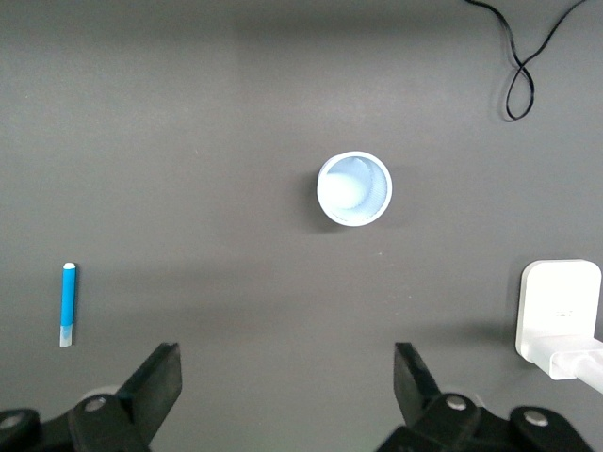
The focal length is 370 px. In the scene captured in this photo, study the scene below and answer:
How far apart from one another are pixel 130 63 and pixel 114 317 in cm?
37.5

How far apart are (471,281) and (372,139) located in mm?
271

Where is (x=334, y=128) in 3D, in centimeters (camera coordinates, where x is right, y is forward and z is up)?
(4.3, 52.1, 14.1)

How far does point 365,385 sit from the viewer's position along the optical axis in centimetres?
59.7

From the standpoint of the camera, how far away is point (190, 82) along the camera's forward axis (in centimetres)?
50.3

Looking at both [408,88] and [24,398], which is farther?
[24,398]

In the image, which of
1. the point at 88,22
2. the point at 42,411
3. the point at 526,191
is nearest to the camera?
the point at 88,22

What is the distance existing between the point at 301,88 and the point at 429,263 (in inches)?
12.71

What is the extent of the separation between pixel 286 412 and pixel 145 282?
0.31 metres

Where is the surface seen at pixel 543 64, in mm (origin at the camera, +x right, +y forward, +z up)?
(342, 516, 233)

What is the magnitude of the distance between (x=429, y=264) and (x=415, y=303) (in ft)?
0.22

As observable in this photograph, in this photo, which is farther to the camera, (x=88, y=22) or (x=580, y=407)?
(x=580, y=407)

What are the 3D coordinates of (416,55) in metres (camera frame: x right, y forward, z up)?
(0.158, 0.508, 0.242)

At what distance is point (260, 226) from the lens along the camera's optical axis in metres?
0.54

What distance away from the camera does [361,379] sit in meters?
0.59

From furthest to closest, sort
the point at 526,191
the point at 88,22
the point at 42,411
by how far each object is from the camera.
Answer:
the point at 42,411 > the point at 526,191 > the point at 88,22

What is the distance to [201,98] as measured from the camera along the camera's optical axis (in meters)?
0.51

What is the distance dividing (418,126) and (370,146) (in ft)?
0.25

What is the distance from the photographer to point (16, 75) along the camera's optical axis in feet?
1.62

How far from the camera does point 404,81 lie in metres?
0.51

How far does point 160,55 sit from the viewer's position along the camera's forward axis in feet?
1.62

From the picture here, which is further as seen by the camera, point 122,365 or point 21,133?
point 122,365

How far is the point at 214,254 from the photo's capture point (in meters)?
0.55
